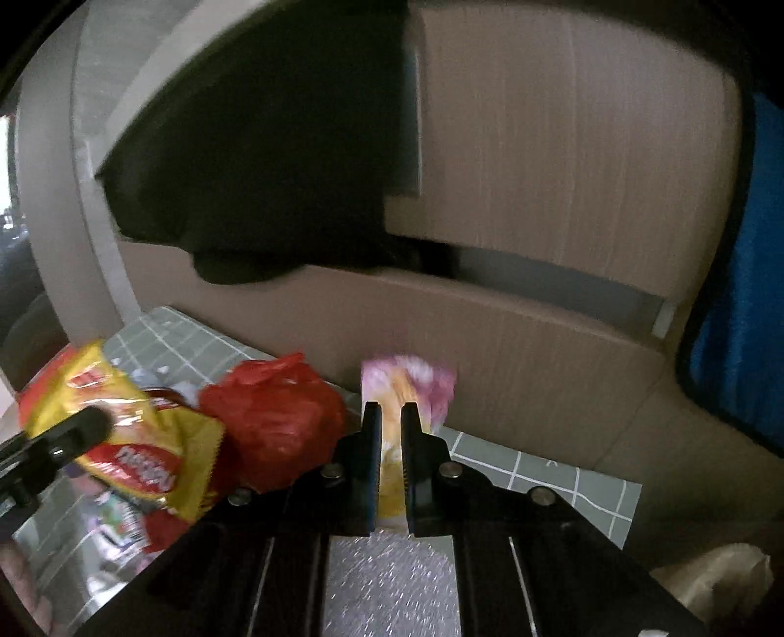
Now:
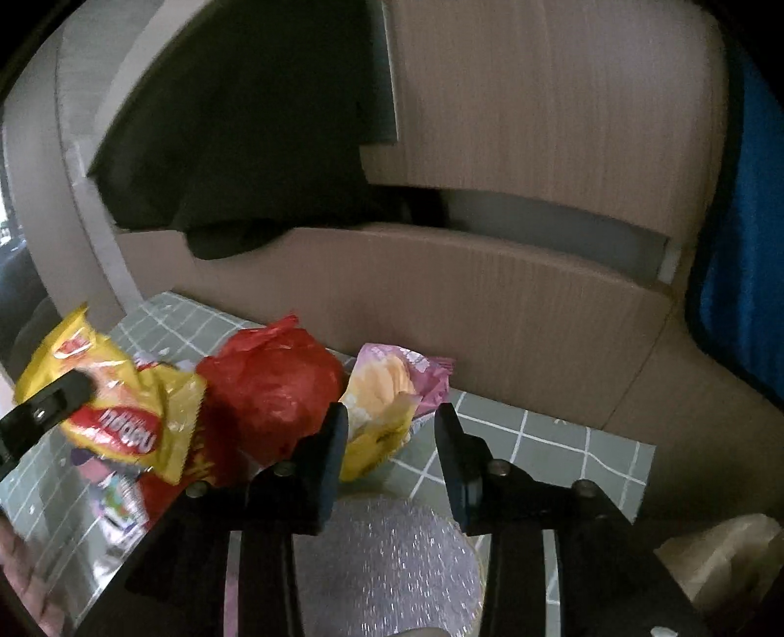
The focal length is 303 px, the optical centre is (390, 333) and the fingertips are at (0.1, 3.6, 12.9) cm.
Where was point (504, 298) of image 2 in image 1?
[506, 349]
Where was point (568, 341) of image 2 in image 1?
[564, 391]
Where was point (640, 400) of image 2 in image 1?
[630, 443]
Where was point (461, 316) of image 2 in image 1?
[462, 363]
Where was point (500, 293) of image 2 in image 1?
[502, 344]
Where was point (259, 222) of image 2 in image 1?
[271, 256]
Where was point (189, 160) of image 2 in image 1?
[204, 184]
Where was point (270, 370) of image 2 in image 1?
[277, 407]
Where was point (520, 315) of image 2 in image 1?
[520, 365]
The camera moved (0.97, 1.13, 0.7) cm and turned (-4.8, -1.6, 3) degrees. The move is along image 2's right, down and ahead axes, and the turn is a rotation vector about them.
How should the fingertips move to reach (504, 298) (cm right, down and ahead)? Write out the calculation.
Same point in image 1: (506, 349)
Lens distortion: too large to triangulate
Depth ≈ 15.4 cm
Right of the camera ≈ 6.2 cm
Down from the camera ≈ -1.9 cm
From the fingertips = (right, down, depth) - fingertips = (6.2, -1.9, 15.4) - (0.1, 3.6, 12.9) = (6.1, -5.5, 2.5) cm
Between the fingers? no
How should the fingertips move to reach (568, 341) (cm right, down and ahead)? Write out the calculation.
Same point in image 1: (564, 391)
Lens distortion: too large to triangulate
Depth ≈ 14.8 cm
Right of the camera ≈ 10.0 cm
Down from the camera ≈ 0.5 cm
From the fingertips = (right, down, depth) - fingertips = (10.0, 0.5, 14.8) - (0.1, 3.6, 12.9) = (9.9, -3.1, 1.9) cm
Between the fingers? no
